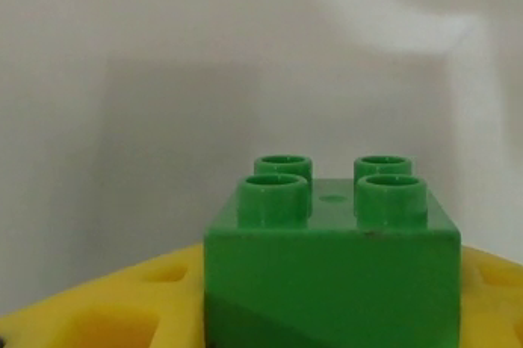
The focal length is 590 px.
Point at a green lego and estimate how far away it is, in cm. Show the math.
Position in the image: (334, 274)
Edges: (204, 307), (458, 307)
Span in pixels = 458 − 204 = 254 px
Physical span ≈ 3.1 cm
Depth = focal length × physical span ÷ span in pixels = 590 × 3.1 ÷ 254 = 7.2 cm
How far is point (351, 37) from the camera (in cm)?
18.4
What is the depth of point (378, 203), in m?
0.08
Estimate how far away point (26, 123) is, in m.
0.17
